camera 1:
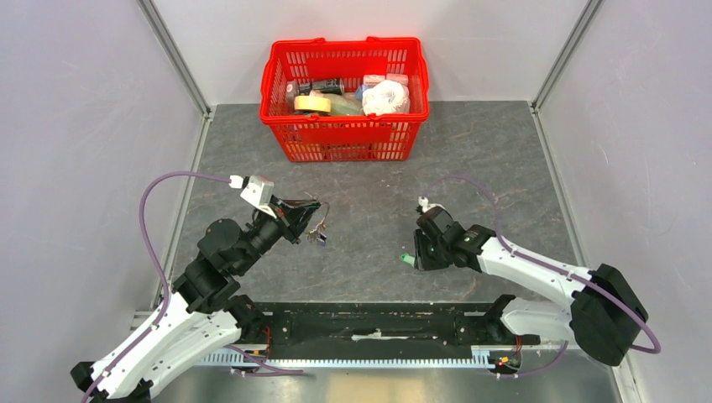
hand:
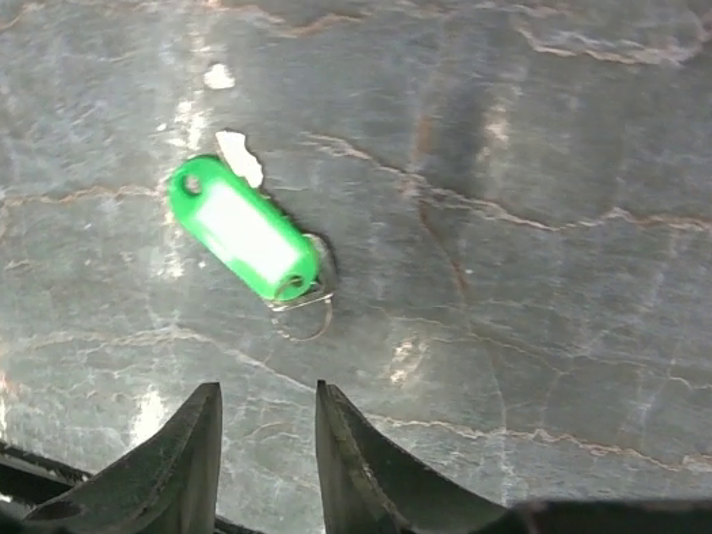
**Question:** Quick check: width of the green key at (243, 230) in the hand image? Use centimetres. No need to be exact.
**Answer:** roughly 2 cm

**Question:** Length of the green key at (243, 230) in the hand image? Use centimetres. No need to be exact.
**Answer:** 5 cm, roughly.

